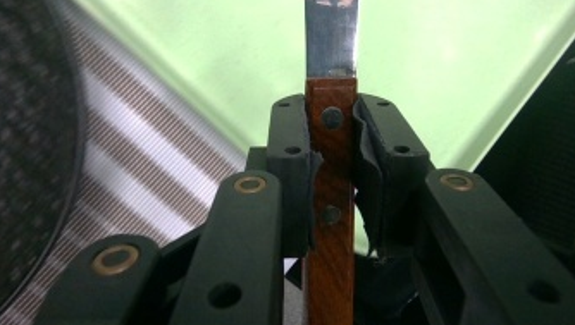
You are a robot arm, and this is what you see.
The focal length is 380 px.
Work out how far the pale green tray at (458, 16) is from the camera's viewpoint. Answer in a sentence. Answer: The estimated depth of the pale green tray at (458, 16) from the camera is 8.2 inches.
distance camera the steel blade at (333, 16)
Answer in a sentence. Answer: Measured from the camera, the steel blade at (333, 16) is 3.5 inches away.
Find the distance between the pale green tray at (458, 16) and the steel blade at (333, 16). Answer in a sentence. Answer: Measured in 3D, the distance from the pale green tray at (458, 16) to the steel blade at (333, 16) is 6.1 inches.
